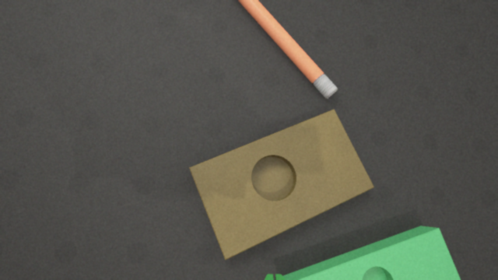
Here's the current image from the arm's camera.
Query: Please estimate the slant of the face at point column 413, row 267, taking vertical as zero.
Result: 90 degrees.
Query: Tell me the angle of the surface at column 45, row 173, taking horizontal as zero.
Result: 0 degrees.
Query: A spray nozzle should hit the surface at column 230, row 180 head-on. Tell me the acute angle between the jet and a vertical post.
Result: 0 degrees.
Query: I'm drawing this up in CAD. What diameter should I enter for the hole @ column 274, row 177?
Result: 0.03 m.
